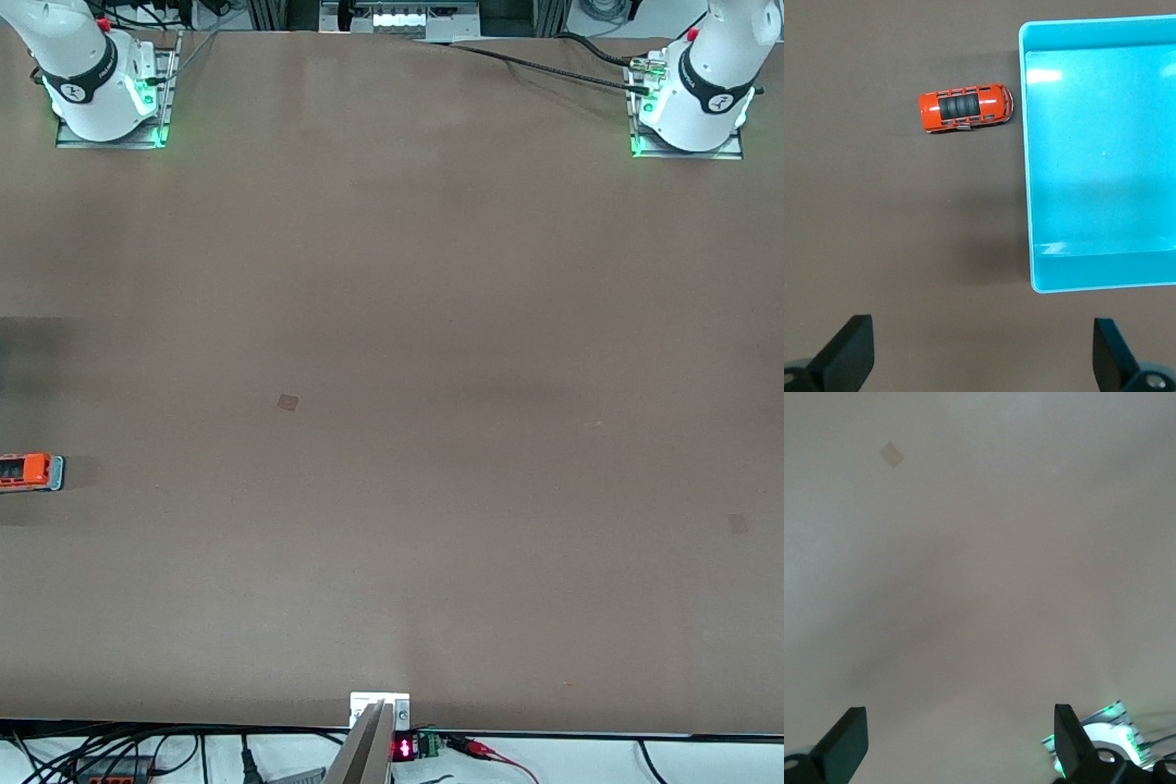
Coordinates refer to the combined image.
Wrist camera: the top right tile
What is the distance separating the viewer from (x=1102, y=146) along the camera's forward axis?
51.5cm

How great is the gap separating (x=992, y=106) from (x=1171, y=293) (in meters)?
0.39

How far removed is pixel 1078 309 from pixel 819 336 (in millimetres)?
400

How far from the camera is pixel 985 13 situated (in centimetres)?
50.1

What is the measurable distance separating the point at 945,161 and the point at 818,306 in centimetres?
29.6

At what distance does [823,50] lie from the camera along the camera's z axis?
20.70 inches

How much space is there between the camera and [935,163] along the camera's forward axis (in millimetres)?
541

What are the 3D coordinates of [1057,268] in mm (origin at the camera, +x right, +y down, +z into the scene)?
(108, 102, 517)

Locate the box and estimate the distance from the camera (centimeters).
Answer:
(1125, 20), 38.5 centimeters

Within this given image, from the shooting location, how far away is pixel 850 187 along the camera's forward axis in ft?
1.82

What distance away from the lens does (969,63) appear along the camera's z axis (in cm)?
51.4

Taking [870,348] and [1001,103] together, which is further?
[1001,103]

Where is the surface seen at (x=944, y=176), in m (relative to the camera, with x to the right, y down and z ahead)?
(-0.049, -0.029, 0.543)

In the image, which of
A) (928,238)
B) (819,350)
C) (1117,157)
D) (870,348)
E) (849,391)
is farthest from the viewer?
(819,350)

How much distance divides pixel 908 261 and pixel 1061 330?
0.26m

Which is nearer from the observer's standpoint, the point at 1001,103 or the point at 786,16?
the point at 1001,103

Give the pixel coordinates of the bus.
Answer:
[967, 108]

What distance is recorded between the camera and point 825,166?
55.3 centimetres

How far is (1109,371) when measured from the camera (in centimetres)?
12.1
